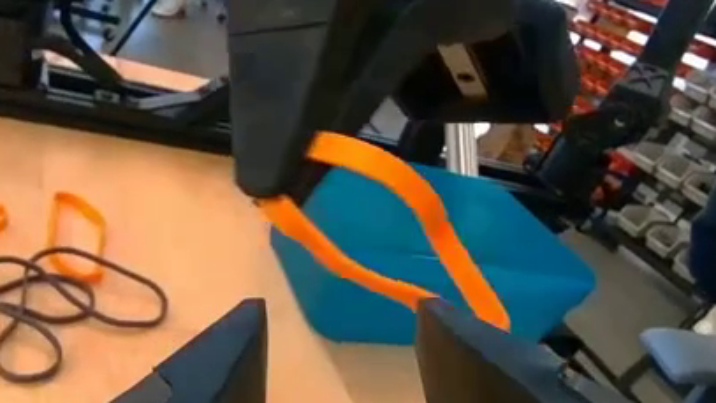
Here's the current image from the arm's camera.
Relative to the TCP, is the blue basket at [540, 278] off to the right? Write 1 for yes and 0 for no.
1
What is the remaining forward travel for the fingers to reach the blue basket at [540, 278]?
199mm
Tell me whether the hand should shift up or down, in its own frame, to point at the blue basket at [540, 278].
down
